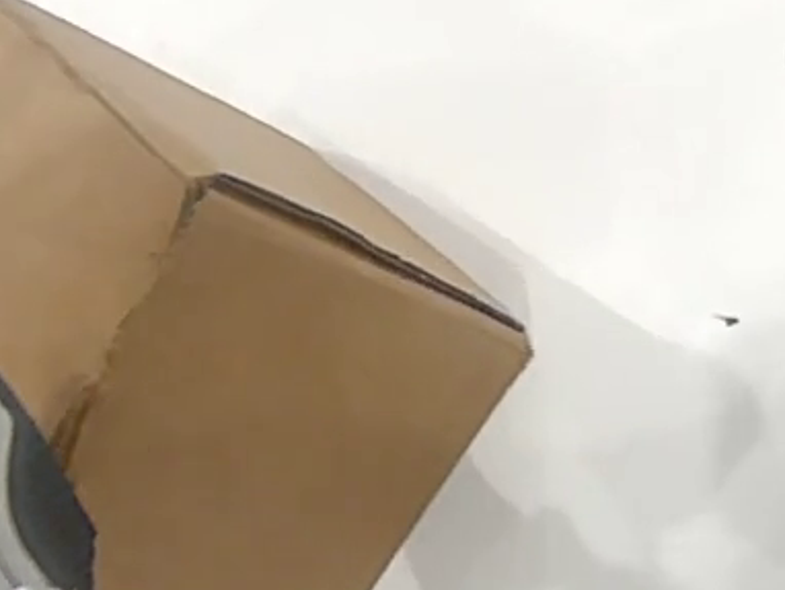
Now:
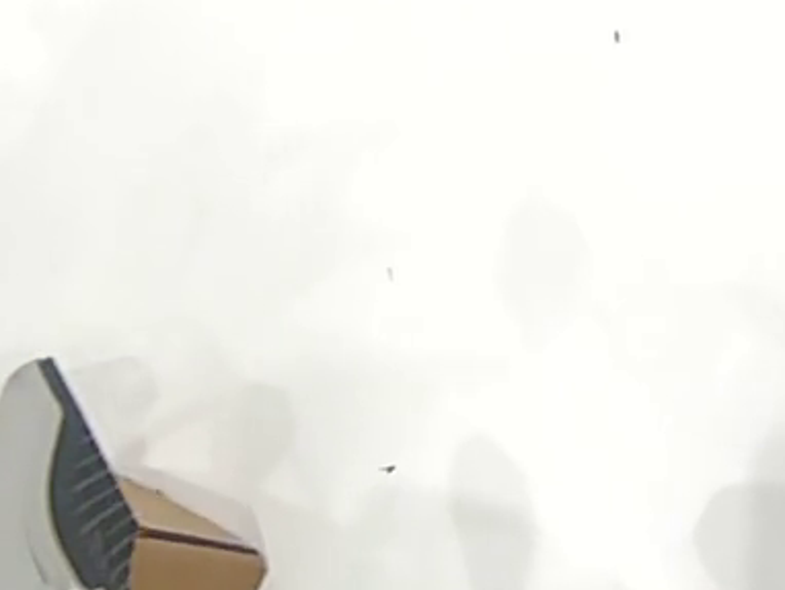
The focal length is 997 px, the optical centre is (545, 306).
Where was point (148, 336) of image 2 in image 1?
[416, 11]
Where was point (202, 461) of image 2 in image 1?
[461, 191]
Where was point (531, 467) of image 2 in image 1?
out of view
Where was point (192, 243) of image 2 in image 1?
out of view
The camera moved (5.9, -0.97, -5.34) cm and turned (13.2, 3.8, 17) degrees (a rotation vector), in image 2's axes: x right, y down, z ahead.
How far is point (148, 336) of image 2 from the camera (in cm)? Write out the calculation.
Match in image 1: (416, 11)
Lens distortion: too large to triangulate
Estimated depth ≈ 27.5 cm
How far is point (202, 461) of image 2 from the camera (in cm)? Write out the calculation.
Match in image 1: (461, 191)
Lens distortion: small
Corrected for the turn = (461, 191) rotated by (-13.2, -3.8, -17) degrees = (398, 458)
Disparity in x = 398 − 202 = 196 px
Pixels from centre = 398 − 545 = -147 px
Depth = (focal length × move right − pixels from centre × move ahead) ÷ disparity = (997 × 5.9 − (-147) × (-5.34)) ÷ 196 = (5882.3 − 784.98) ÷ 196 = 5097.32 ÷ 196 = 26.0 cm
